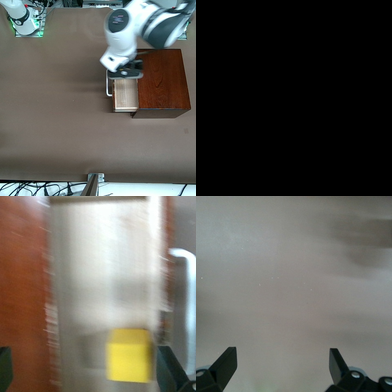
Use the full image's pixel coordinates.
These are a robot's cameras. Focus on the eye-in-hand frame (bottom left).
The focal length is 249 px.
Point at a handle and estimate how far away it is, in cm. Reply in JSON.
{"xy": [191, 302], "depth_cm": 43.8}
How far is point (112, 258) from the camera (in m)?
0.298
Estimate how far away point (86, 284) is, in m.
0.310
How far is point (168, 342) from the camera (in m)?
0.458
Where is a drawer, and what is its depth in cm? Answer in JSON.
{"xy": [105, 269], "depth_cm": 30.2}
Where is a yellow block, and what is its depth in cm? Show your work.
Location: (128, 355)
Edges: (130, 328), (130, 382)
Span in the image = 382 - 328 = 54 px
True span ≈ 5.9 cm
Depth = focal length × true span / span in the image = 249 × 5.9 / 54 = 27.2 cm
